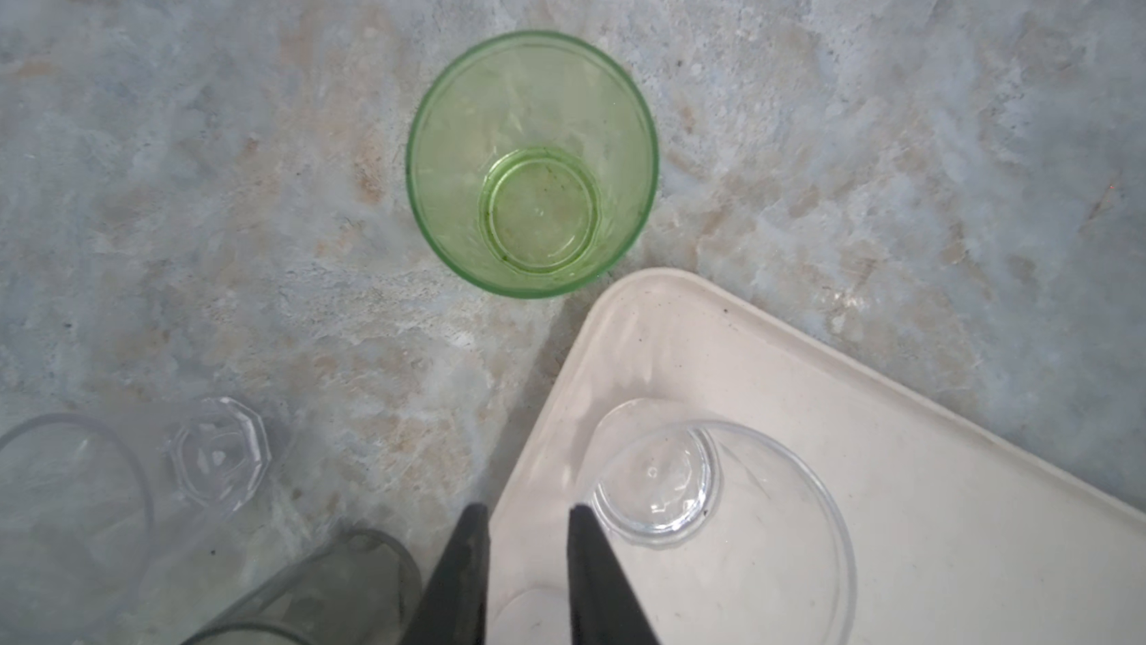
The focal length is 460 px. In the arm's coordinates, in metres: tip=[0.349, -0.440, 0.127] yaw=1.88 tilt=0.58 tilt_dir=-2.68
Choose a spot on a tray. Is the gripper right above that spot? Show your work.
Tray: pixel (1008, 566)
Where the gripper would land: (551, 419)
Gap right in the picture ≈ 0.186 m
Gap up in the picture ≈ -0.055 m
Picture right, in the arm's axes = (cos(yaw), sin(yaw)) = (cos(1.88), sin(1.88)) = (-0.304, 0.953)
Picture up, in the arm's axes = (-sin(yaw), cos(yaw)) = (-0.953, -0.304)
Move = gap right × picture right + gap up × picture up = 0.186 × (-0.304, 0.953) + (-0.055) × (-0.953, -0.304) = (-0.004, 0.194) m
Goal = tip + move = (0.349, -0.440) + (-0.004, 0.194) = (0.345, -0.246) m
Distance to move = √((-0.004)² + 0.194²) = 0.194 m
Lined up (within 0.02 m)? 0.194 ≥ 0.02, so no
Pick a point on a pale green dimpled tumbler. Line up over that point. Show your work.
Pale green dimpled tumbler: pixel (531, 151)
Where the gripper would land: (551, 419)
Gap right in the picture ≈ -0.009 m
Gap up in the picture ≈ 0.111 m
Picture right, in the arm's axes = (cos(yaw), sin(yaw)) = (cos(1.88), sin(1.88)) = (-0.304, 0.953)
Picture up, in the arm's axes = (-sin(yaw), cos(yaw)) = (-0.953, -0.304)
Move = gap right × picture right + gap up × picture up = -0.009 × (-0.304, 0.953) + 0.111 × (-0.953, -0.304) = (-0.103, -0.042) m
Goal = tip + move = (0.349, -0.440) + (-0.103, -0.042) = (0.246, -0.482) m
Distance to move = √((-0.103)² + (-0.042)²) = 0.111 m
Lined up to begin with (within 0.02 m)? 0.111 ≥ 0.02, so no
